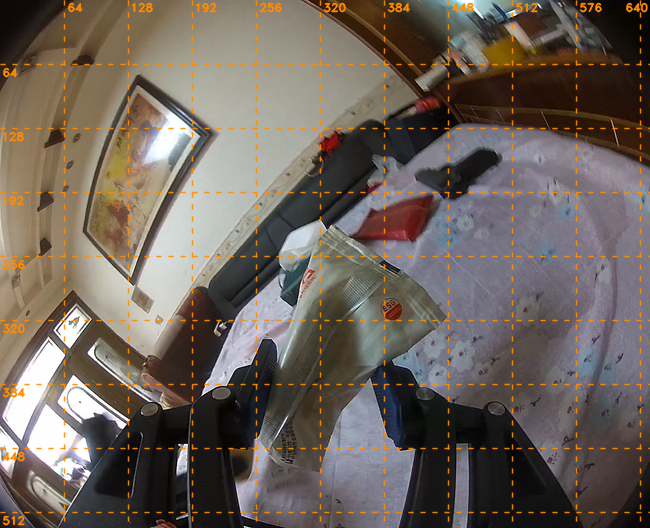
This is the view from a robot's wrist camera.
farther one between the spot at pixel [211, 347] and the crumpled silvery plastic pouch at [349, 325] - The spot at pixel [211, 347].
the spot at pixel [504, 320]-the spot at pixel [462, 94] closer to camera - The spot at pixel [504, 320].
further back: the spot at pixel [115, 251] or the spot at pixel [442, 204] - The spot at pixel [115, 251].
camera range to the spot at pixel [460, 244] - 0.247 meters.
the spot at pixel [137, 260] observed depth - 2.093 meters.
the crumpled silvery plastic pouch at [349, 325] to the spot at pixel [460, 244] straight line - 0.219 meters.
